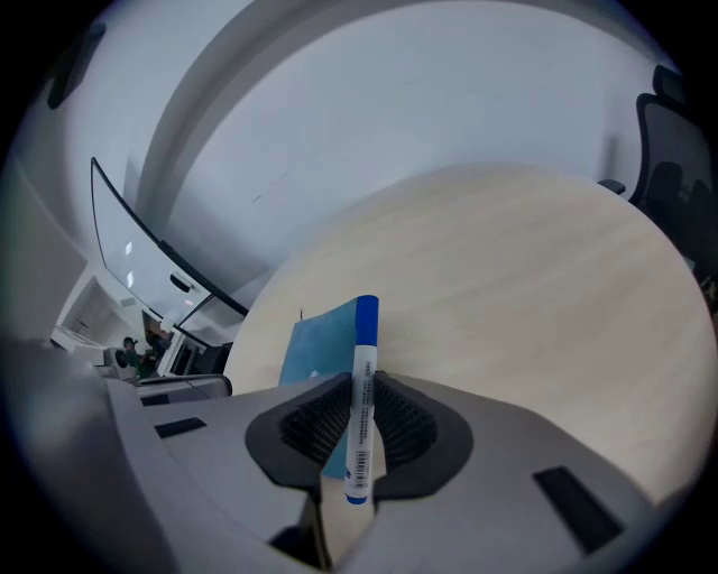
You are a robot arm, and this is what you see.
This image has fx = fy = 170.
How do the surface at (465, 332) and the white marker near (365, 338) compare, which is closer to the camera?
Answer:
white marker near (365, 338)
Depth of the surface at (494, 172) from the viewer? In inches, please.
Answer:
12.9
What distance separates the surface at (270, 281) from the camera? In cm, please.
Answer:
56.0
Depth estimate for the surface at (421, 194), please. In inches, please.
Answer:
16.4
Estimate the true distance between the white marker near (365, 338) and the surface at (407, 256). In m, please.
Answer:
0.208
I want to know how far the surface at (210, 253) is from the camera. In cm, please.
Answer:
89.5
